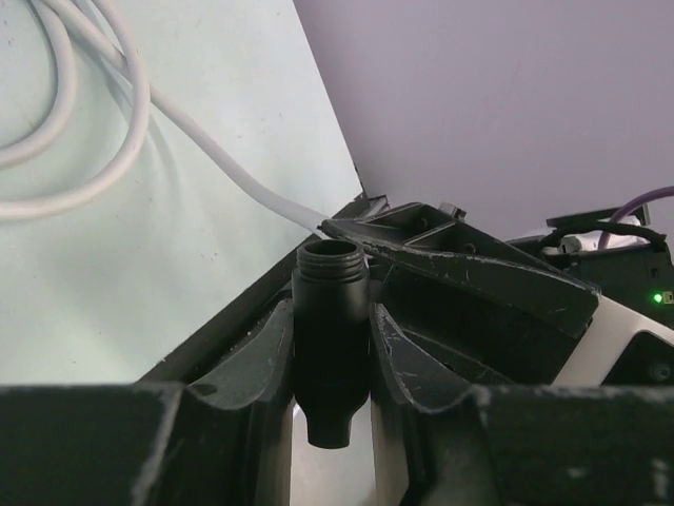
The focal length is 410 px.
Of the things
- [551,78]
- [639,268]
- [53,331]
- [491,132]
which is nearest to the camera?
[639,268]

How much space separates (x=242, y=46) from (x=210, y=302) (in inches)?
13.85

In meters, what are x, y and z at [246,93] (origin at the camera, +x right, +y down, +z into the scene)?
(-0.125, -0.217, 0.546)

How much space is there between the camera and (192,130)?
1.496 ft

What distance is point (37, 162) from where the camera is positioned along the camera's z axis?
318 mm

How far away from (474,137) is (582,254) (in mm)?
520

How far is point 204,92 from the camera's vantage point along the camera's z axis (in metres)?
0.481

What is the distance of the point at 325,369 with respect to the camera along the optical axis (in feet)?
0.416

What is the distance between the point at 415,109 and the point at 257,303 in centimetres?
46.6

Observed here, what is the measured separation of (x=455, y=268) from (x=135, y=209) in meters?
0.318

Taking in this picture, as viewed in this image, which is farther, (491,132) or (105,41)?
(491,132)

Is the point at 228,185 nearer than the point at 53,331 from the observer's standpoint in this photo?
No

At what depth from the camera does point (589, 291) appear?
0.176m

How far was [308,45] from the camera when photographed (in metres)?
0.705

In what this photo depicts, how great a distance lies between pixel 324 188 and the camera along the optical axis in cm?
67.4

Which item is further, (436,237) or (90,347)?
(90,347)

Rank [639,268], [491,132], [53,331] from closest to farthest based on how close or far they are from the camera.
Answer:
[639,268]
[53,331]
[491,132]

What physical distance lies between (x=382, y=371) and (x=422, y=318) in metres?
0.119

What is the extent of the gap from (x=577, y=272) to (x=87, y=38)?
43.9cm

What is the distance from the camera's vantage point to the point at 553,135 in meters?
0.667

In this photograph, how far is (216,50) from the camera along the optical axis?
0.511m

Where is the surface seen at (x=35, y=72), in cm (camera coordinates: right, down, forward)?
(-24.5, -14.8, 32.8)

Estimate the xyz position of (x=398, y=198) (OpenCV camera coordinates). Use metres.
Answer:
(0.118, -0.117, 0.836)
